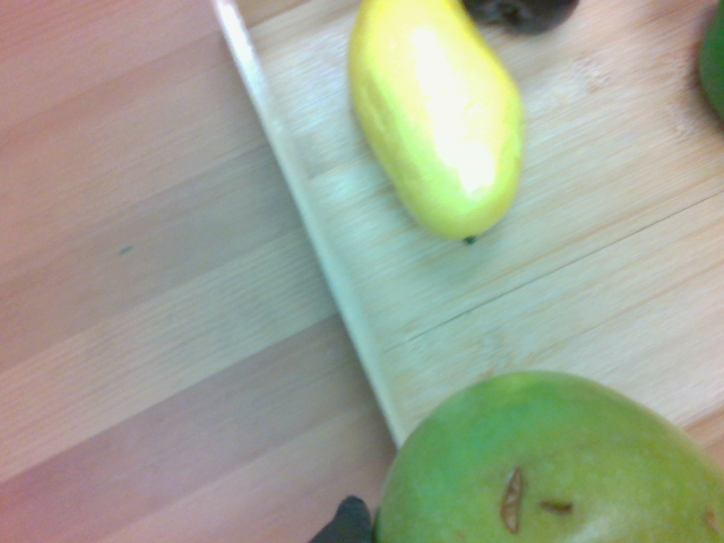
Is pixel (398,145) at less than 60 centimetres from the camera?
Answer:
yes
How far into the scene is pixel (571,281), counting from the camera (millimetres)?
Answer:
It's 328 millimetres away.
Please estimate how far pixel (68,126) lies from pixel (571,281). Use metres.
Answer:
Straight line: 0.249 metres.
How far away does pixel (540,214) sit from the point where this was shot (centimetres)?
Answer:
Roughly 33.2 centimetres from the viewpoint.
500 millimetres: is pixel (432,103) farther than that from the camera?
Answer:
no
